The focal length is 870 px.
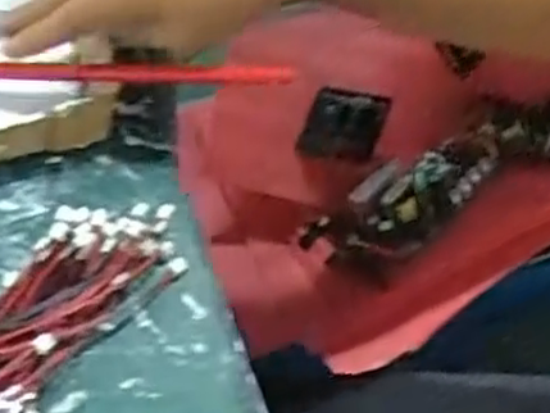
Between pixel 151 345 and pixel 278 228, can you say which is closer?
pixel 151 345

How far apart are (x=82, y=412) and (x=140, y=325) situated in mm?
53

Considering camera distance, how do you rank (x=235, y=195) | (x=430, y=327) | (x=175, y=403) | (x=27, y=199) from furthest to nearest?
(x=235, y=195) → (x=430, y=327) → (x=27, y=199) → (x=175, y=403)

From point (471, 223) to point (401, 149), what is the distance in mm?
132

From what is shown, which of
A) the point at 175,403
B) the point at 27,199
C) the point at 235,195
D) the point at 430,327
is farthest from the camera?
the point at 235,195

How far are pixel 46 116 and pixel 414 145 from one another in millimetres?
652

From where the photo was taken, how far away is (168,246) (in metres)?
0.463

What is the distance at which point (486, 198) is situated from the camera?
3.242 feet

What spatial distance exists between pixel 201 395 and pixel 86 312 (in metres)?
0.071

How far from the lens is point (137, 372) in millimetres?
432

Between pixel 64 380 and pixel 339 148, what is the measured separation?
67.5 centimetres

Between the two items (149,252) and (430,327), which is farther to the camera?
(430,327)

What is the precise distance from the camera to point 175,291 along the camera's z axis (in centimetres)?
45.6

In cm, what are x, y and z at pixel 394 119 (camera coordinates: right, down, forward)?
(13.6, -9.9, 100.9)

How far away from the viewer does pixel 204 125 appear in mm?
948

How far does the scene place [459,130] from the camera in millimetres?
1036

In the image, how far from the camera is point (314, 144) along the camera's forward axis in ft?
3.413

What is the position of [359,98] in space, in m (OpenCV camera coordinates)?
(0.098, -0.126, 1.018)

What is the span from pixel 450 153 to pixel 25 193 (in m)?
0.636

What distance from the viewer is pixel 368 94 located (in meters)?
1.012

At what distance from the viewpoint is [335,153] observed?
3.488 ft

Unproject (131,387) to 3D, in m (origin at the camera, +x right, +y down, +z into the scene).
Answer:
(-0.071, 0.089, 0.428)

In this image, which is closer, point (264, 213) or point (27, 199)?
point (27, 199)
